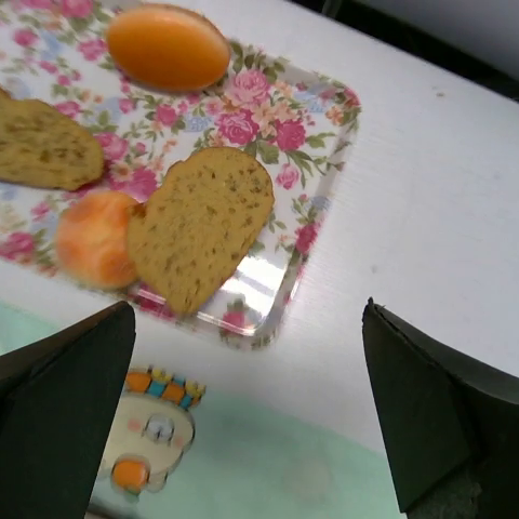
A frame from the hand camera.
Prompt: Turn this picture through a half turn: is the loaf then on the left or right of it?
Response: right

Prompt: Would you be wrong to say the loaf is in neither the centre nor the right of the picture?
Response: no

